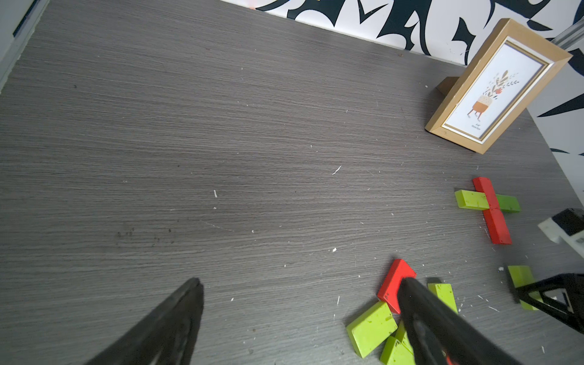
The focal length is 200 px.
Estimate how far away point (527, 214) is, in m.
0.430
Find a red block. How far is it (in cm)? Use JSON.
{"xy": [400, 270], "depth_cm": 28.4}
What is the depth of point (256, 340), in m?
0.222
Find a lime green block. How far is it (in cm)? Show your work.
Location: (374, 326)
Edge pixels: (352, 344), (391, 312)
Size in pixels = sqrt((391 - 352)**2 + (344 - 312)**2) = 50 px
Real size ~ 6.1 cm
Depth = focal length * real size / size in pixels = 200 * 6.1 / 50 = 24.4 cm
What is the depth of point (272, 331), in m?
0.229
